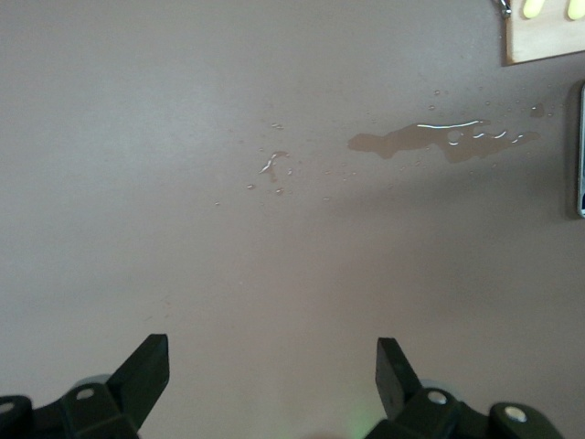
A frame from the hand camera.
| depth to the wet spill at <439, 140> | 51.2 cm |
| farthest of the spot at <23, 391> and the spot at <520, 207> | the spot at <23, 391> |
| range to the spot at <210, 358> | 61.2 cm |
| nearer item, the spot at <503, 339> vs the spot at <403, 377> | the spot at <403, 377> |
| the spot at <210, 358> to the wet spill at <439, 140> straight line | 51.1 cm |
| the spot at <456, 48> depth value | 47.9 cm |
